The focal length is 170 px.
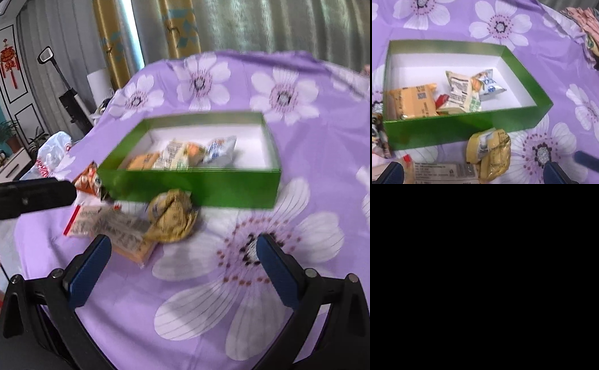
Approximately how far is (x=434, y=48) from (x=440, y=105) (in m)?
0.137

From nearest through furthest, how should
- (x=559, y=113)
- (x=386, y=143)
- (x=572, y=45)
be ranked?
(x=386, y=143)
(x=559, y=113)
(x=572, y=45)

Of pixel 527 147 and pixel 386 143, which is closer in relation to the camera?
pixel 386 143

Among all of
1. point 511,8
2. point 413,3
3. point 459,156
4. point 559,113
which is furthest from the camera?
point 511,8

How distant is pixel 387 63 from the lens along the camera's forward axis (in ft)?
0.784

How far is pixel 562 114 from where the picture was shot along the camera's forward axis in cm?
40.1

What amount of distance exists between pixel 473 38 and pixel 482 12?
11.4 cm

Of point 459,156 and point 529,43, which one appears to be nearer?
point 459,156

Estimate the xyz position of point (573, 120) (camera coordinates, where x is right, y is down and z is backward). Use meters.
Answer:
(0.236, 0.069, -0.403)

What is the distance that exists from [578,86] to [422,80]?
0.565 metres

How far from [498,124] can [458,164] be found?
0.088m

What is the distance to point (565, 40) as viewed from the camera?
63.2 centimetres

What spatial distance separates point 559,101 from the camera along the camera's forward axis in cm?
43.8

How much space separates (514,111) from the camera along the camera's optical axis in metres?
0.246

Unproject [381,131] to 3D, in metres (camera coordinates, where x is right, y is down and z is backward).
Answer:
(-0.141, 0.050, -0.191)

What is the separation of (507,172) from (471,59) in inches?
10.59

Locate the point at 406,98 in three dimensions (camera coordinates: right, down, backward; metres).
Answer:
(-0.120, 0.008, -0.236)

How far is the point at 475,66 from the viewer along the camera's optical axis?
0.418 m

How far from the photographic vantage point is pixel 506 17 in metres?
0.605

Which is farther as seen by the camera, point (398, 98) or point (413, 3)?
point (413, 3)

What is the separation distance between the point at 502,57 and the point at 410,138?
303 millimetres

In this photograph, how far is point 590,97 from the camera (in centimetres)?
58.6

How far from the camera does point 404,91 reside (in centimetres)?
24.9
